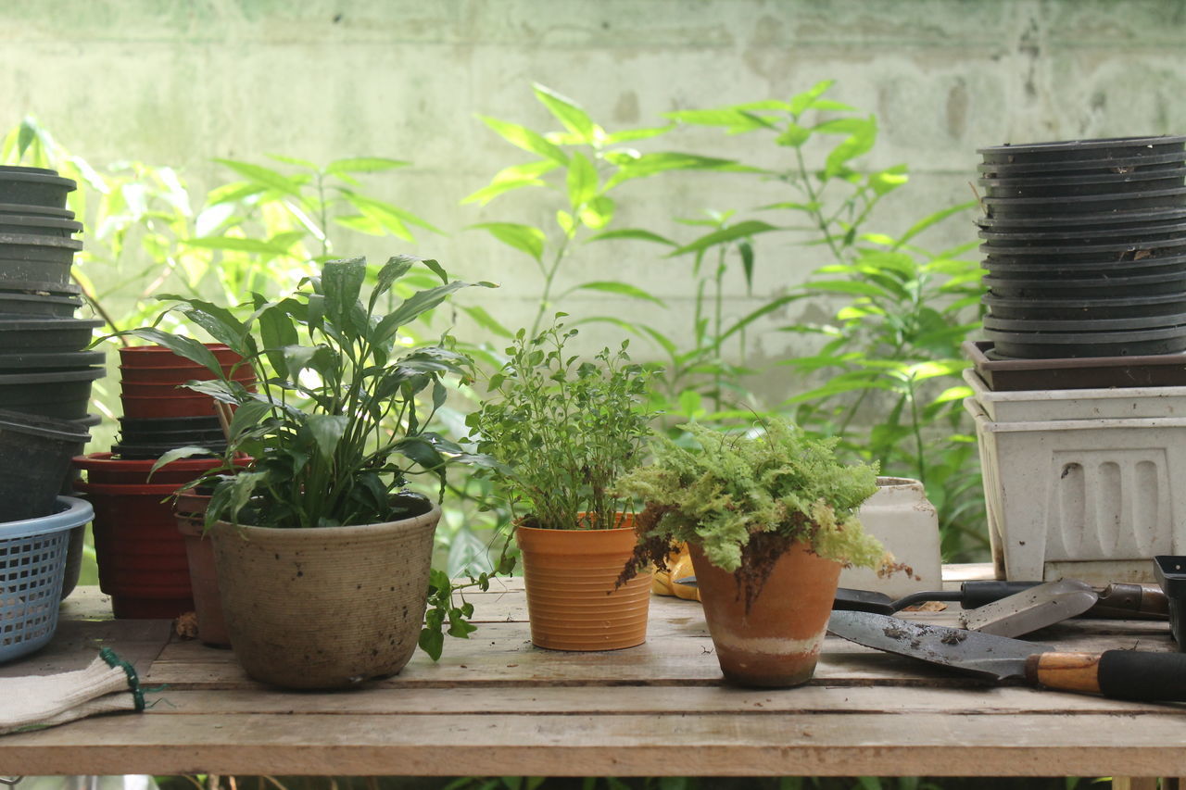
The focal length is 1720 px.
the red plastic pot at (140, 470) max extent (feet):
0.6
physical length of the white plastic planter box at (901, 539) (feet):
0.4
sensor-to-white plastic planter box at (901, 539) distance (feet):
6.1
